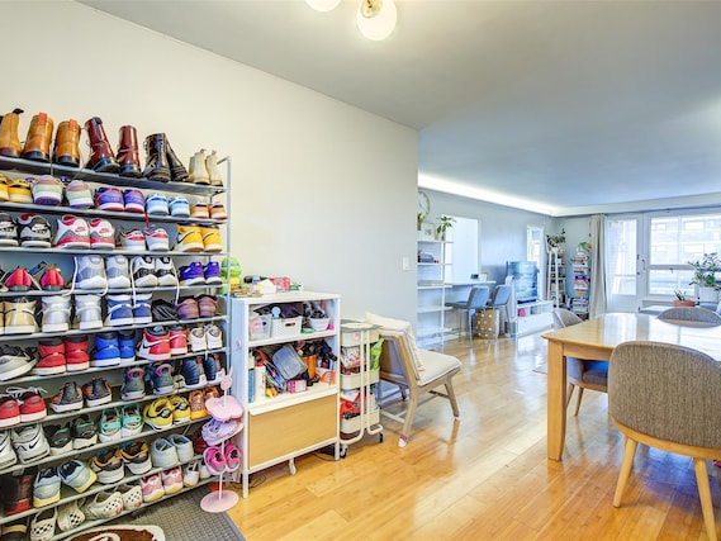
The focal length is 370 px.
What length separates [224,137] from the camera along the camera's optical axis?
7.47 ft

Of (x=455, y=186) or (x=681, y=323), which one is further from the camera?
(x=455, y=186)

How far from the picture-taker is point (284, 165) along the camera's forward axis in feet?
8.36

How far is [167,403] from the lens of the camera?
72.0 inches

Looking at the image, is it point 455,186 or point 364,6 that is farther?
point 455,186

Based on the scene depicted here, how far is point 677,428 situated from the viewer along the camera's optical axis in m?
1.68

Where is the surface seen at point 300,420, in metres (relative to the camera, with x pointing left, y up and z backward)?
(0.34, -0.85, -2.10)

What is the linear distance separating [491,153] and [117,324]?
402cm

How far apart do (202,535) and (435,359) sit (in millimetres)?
1836

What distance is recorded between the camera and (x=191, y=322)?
190 centimetres

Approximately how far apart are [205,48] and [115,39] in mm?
466

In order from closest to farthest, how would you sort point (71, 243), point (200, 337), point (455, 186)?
point (71, 243) < point (200, 337) < point (455, 186)

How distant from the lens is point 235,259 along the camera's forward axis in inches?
86.8

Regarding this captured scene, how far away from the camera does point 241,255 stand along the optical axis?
234 cm

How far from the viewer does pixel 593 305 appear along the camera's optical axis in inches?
323

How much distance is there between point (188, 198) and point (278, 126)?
2.61ft

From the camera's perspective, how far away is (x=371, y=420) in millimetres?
2457

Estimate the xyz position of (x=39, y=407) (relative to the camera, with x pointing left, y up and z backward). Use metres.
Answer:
(1.29, -0.55, -1.47)

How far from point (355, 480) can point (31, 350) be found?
169cm

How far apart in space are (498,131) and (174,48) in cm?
277

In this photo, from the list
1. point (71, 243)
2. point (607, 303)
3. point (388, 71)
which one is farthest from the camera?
point (607, 303)

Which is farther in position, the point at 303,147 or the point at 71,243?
the point at 303,147

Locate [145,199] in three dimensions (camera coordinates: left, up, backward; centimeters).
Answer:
(105, 35, -180)
